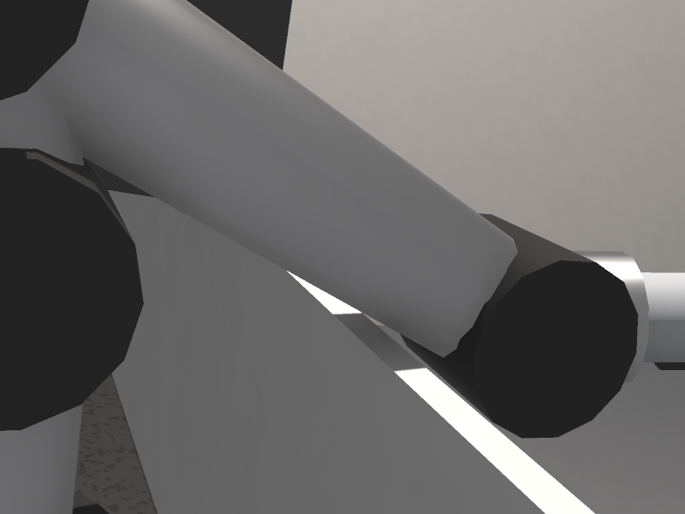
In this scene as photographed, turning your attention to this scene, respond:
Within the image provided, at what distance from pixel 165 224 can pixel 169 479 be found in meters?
0.265

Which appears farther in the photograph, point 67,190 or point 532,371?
point 532,371

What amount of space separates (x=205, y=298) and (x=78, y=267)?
1.493 feet

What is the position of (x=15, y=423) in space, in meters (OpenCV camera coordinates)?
(-0.119, 0.061, 0.323)

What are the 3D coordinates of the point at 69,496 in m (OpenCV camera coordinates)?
(-0.117, 0.103, 0.379)

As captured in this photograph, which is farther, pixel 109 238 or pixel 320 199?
pixel 320 199

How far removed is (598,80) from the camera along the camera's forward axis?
390.5 cm

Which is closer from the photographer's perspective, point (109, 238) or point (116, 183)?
point (109, 238)

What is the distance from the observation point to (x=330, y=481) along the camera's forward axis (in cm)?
48.8

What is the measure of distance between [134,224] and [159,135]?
0.802m

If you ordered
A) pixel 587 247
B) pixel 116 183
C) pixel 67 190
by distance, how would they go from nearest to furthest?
pixel 67 190, pixel 116 183, pixel 587 247

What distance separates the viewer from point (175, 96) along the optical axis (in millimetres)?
341

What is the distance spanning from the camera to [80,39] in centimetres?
31.8

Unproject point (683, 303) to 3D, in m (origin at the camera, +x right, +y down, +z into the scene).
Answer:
(0.195, 0.027, 0.505)

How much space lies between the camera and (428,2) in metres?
3.688

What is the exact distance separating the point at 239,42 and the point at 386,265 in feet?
0.404

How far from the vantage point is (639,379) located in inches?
151.28

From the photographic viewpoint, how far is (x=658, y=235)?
4152mm

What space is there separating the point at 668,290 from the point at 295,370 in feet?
0.742

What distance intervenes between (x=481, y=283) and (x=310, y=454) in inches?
5.99

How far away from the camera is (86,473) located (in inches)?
20.98

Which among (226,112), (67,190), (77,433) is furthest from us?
(77,433)

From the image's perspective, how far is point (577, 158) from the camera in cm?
398.1
